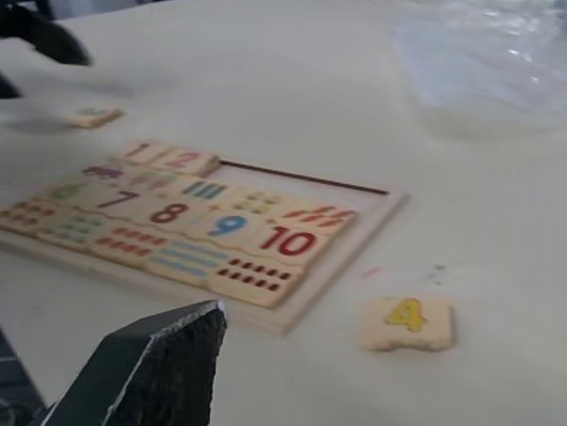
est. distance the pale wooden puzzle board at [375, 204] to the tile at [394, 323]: 10.1 centimetres.
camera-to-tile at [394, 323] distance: 22.1 centimetres.
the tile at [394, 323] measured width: 3.5 centimetres.
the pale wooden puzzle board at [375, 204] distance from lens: 30.3 centimetres.
